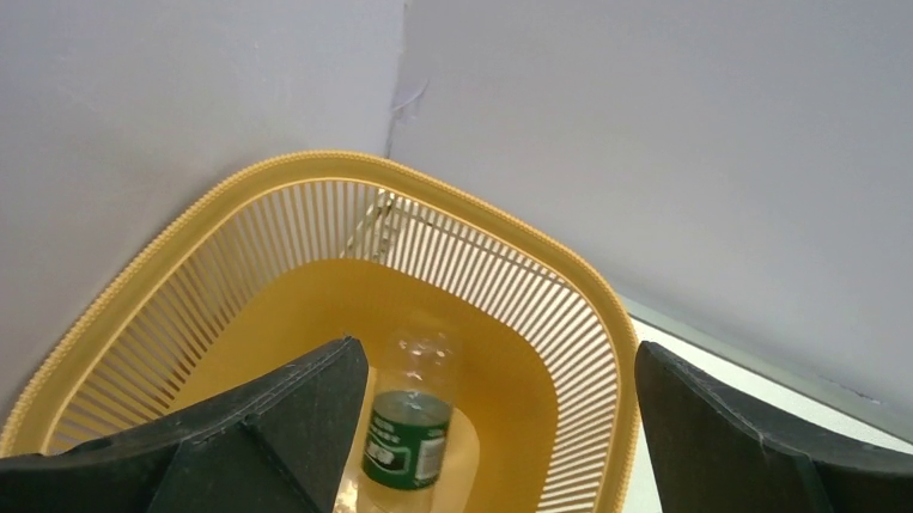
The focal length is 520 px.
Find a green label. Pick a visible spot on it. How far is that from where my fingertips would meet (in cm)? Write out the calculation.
Where the fingertips would meet: at (497, 350), depth ≈ 14.9 cm
Green label: at (403, 453), depth ≈ 39.9 cm
Ahead = object depth − fingertip depth = 39.9 − 14.9 = 25.0 cm
Right of the fingertips ≈ -8.1 cm
Down from the fingertips ≈ 10.8 cm
Distance = √(ahead² + right² + down²) = √(25.0² + (-8.1)² + 10.8²) = 28.4 cm
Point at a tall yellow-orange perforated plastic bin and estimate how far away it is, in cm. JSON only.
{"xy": [333, 242], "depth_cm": 34.7}
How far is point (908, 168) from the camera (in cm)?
42.8
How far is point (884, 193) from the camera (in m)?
0.454
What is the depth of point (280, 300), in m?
0.360
